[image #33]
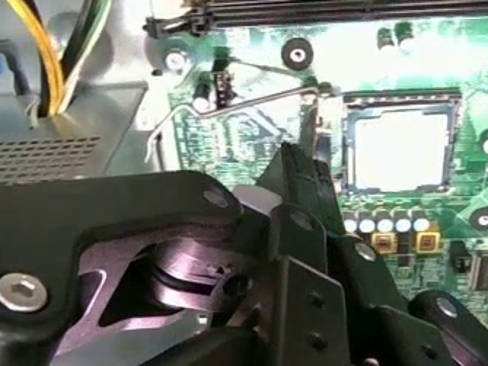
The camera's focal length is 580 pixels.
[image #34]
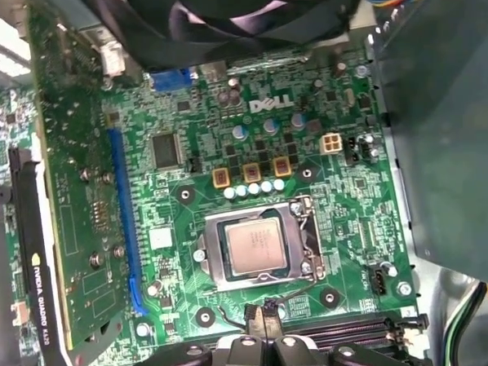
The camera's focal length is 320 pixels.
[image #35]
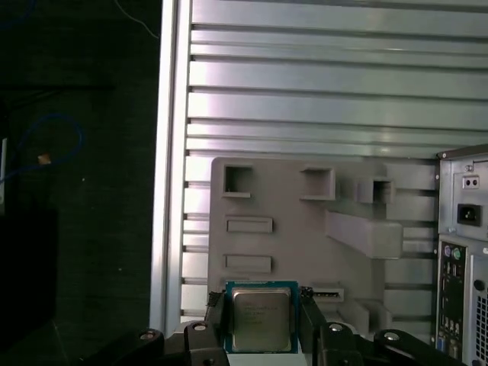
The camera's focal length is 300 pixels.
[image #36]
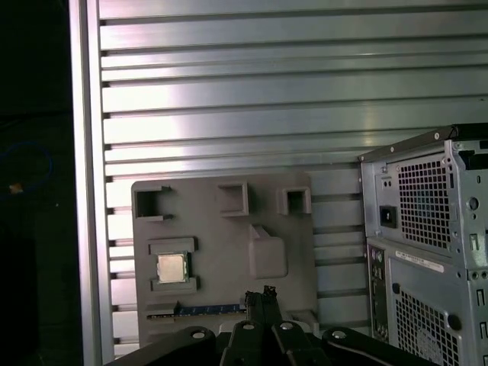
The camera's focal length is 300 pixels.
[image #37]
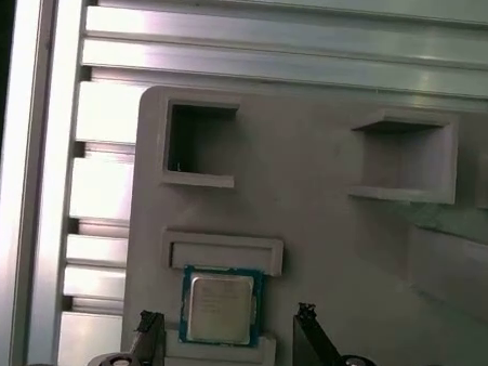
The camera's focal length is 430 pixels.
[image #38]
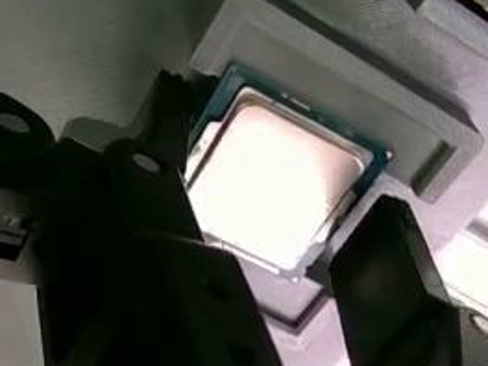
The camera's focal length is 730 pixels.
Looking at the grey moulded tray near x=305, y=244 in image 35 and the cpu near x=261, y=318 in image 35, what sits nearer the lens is the cpu.
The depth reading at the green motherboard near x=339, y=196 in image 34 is 0.19 meters.
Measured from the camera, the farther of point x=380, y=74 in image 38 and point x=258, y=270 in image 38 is point x=258, y=270 in image 38.
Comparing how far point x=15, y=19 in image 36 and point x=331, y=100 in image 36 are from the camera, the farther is point x=15, y=19 in image 36.
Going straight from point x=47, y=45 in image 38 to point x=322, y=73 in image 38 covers 0.06 meters.
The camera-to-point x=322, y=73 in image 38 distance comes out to 0.14 meters.
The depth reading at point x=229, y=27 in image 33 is 0.20 meters.
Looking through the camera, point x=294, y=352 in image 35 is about 0.15 meters away.
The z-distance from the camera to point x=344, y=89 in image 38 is 0.14 meters.
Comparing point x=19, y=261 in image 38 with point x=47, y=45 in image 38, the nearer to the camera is point x=19, y=261 in image 38.
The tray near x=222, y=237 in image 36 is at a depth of 0.37 meters.
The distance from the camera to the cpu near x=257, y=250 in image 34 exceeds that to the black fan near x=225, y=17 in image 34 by 0.07 meters.
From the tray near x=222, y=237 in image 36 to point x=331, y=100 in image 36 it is 0.22 meters.
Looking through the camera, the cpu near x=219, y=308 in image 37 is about 0.20 meters away.
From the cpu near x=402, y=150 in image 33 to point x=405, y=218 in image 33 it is 0.03 meters.
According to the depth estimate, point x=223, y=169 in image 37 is 0.22 meters from the camera.
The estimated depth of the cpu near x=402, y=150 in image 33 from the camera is 0.22 meters.
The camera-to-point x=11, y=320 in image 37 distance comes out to 0.21 meters.
